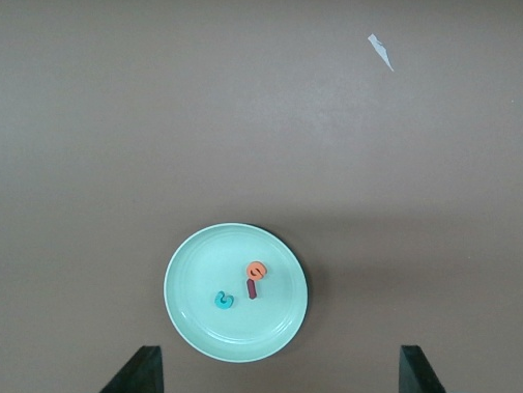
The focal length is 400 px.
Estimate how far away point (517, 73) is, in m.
0.512
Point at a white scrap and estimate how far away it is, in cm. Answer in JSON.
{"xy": [372, 37], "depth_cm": 51.6}
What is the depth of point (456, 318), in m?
0.557
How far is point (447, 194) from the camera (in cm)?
53.6
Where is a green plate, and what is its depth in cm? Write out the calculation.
Position in the image: (208, 264)
Endpoints: (185, 241), (286, 343)
Size in pixels = sqrt((286 - 185)**2 + (343 - 241)**2) = 144 px
Physical size ~ 19.6 cm
Distance from the camera = focal length * physical size / size in pixels = 400 * 19.6 / 144 = 54.4 cm
